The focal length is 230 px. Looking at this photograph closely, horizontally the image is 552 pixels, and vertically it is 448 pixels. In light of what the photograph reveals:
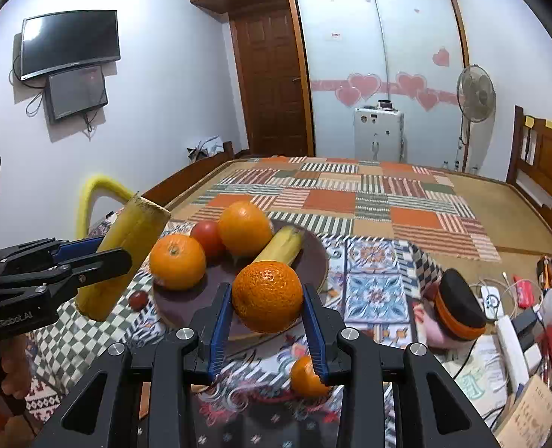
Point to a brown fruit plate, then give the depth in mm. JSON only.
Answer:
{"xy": [314, 263], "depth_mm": 239}

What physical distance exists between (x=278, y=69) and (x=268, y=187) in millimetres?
2078

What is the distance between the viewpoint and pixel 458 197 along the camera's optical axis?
30.13 inches

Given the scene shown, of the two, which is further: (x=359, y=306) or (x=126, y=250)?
(x=359, y=306)

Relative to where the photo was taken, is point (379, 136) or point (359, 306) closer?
point (359, 306)

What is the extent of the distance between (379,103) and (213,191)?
1.419 meters

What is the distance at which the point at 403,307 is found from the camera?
193 millimetres

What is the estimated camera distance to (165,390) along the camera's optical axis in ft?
0.152

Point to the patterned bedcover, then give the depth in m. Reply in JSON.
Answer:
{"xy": [374, 297], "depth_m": 0.213}

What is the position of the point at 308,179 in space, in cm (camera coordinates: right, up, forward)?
(14.8, 20.0, 102.0)

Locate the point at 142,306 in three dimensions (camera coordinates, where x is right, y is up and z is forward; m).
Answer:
(-0.154, -0.095, 0.224)

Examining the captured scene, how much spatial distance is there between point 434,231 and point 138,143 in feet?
5.809

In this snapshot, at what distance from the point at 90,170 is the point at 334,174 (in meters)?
1.379

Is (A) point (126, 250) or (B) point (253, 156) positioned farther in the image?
(B) point (253, 156)

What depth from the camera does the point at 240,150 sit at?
2.917m

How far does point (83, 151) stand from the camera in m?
0.958

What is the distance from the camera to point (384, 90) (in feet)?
5.176

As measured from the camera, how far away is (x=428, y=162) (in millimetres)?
1724

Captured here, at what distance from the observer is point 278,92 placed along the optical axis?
2.409 metres
